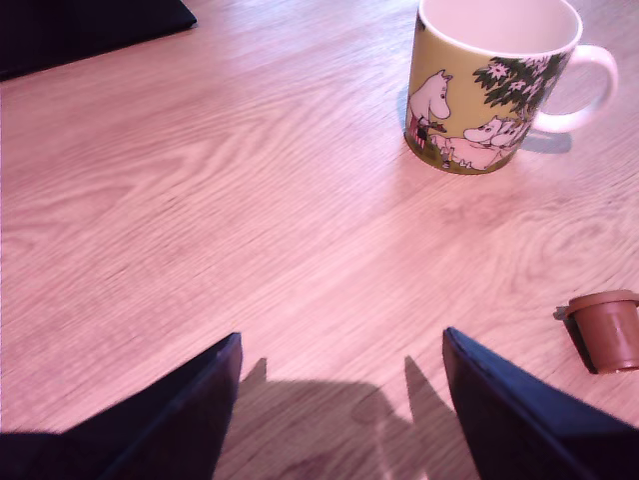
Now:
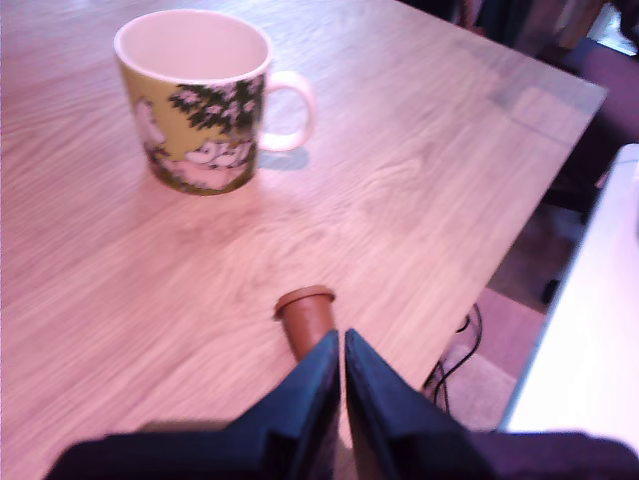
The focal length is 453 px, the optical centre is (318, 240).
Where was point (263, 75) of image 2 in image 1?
[573, 50]
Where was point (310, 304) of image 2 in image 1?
[617, 310]
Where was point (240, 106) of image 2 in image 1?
[542, 82]
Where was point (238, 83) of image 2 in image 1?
[552, 57]
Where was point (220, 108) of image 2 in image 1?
[523, 84]
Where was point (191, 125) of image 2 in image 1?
[486, 101]
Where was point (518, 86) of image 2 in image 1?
out of view
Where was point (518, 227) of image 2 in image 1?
out of view
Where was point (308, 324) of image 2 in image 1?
[615, 332]
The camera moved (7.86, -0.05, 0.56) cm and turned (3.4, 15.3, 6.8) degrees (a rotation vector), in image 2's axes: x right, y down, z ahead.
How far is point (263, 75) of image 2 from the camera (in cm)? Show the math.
Same point in image 1: (573, 50)
Lens distortion: small
Without the rotation = (573, 50) rotated by (-3.4, -15.3, -6.8) degrees = (409, 79)
Shift in x = 409 − 263 = 146 px
Pixels from centre = 409 − 318 = 91 px
Depth = (focal length × move right − pixels from centre × move ahead) ÷ shift = (453 × 7.86 − 91 × 0.56) ÷ 146 = (3560.58 − 50.96) ÷ 146 = 3509.62 ÷ 146 = 24.0 cm
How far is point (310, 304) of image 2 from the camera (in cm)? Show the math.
Same point in image 1: (617, 310)
Lens distortion: small
Without the rotation = (617, 310) rotated by (-3.4, -15.3, -6.8) degrees = (475, 302)
Shift in x = 475 − 310 = 165 px
Pixels from centre = 475 − 318 = 157 px
Depth = (focal length × move right − pixels from centre × move ahead) ÷ shift = (453 × 7.86 − 157 × 0.56) ÷ 165 = (3560.58 − 87.92) ÷ 165 = 3472.66 ÷ 165 = 21.0 cm
